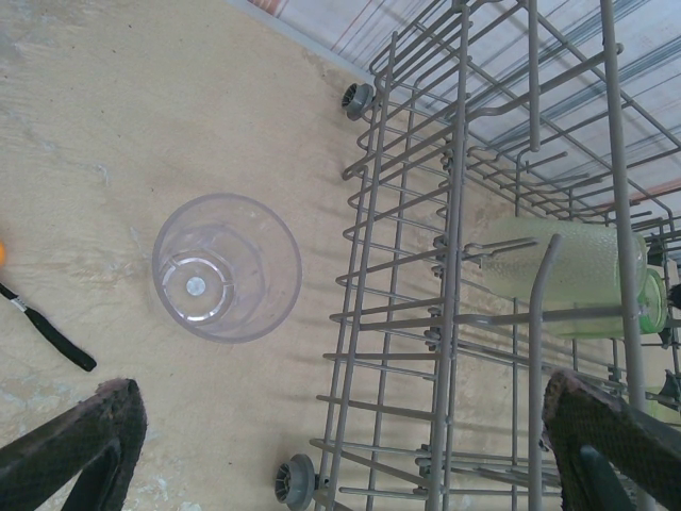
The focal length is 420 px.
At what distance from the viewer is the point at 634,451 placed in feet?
0.221

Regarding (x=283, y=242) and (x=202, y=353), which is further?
(x=202, y=353)

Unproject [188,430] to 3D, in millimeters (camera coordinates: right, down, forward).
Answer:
(-100, 120, 279)

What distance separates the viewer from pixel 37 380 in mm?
242

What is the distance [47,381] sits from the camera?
245 mm

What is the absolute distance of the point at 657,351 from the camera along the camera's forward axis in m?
0.662

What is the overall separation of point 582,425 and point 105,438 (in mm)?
92

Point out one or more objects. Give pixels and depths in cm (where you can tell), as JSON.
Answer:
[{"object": "rack wall", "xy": [458, 267], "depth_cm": 21.7}, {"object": "clear cup", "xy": [226, 267]}]

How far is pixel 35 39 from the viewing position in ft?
0.923

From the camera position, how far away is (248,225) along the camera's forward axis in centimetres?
27.6

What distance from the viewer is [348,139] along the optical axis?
0.412 m

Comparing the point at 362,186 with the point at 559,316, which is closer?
the point at 559,316

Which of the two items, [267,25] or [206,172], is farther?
[267,25]

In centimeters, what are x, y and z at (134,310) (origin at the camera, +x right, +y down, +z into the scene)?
(-13.6, 3.9, 27.8)

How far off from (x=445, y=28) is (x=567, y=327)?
0.325 metres

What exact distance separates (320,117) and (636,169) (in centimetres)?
48.0

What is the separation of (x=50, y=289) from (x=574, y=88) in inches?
21.02

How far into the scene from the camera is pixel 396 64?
1.429 feet
